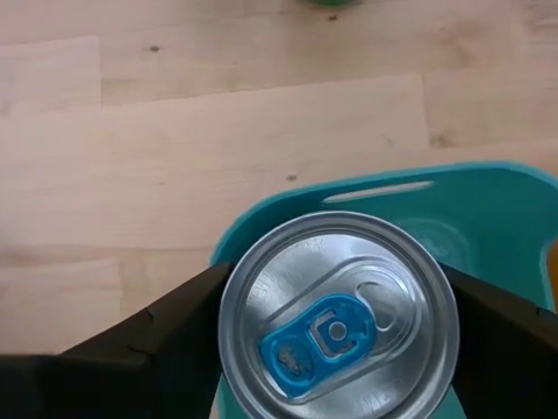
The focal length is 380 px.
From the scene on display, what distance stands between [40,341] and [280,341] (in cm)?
21.9

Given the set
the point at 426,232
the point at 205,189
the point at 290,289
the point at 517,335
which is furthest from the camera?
the point at 205,189

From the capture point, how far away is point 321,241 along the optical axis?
0.282 feet

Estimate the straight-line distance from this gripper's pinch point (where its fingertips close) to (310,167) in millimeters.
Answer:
126

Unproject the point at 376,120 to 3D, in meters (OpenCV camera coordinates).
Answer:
(0.058, -0.053, 0.225)

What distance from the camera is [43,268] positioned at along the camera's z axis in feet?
0.777

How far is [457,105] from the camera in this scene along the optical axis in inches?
8.72

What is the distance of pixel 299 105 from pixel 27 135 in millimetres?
174

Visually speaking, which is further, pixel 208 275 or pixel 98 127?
pixel 98 127

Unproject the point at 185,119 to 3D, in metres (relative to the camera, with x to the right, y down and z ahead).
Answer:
(-0.058, -0.056, 0.235)

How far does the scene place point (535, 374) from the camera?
59 millimetres

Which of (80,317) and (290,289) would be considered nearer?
(290,289)

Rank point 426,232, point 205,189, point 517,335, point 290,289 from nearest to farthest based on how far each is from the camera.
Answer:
point 517,335
point 290,289
point 426,232
point 205,189

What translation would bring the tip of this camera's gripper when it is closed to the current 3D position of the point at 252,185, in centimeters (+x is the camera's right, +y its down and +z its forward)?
(-2.9, -3.4, 12.0)

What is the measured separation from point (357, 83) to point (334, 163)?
0.051m

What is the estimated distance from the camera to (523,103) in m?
0.218

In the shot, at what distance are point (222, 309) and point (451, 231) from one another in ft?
0.518

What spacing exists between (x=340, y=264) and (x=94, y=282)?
0.652 feet

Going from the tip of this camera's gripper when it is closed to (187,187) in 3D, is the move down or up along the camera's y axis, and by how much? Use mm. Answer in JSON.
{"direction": "up", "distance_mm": 33}

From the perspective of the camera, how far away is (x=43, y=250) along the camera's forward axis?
0.238 meters

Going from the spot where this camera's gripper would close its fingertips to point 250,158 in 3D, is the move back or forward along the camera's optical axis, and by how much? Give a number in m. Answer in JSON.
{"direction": "forward", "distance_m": 0.121}

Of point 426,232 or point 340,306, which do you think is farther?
point 426,232

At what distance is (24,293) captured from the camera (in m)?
0.237

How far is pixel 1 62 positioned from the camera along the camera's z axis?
24.8cm

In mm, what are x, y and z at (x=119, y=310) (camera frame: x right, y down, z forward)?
(-97, 61, 231)

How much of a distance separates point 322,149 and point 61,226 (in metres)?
0.169

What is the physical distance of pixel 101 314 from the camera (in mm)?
232
